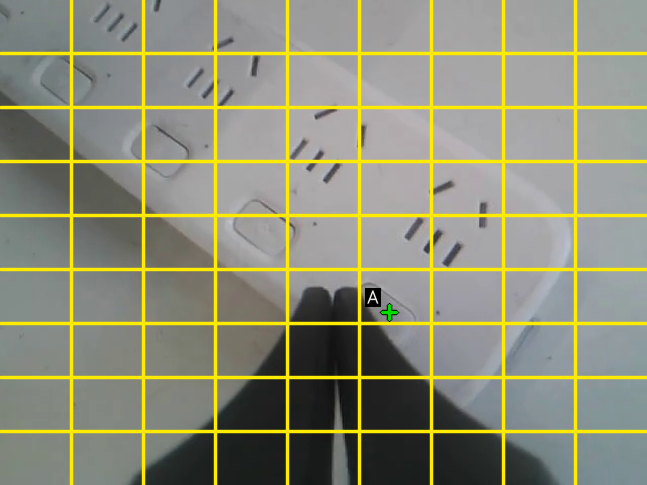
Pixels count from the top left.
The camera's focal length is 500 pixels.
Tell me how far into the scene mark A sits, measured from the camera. 0.131 m
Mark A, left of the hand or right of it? right
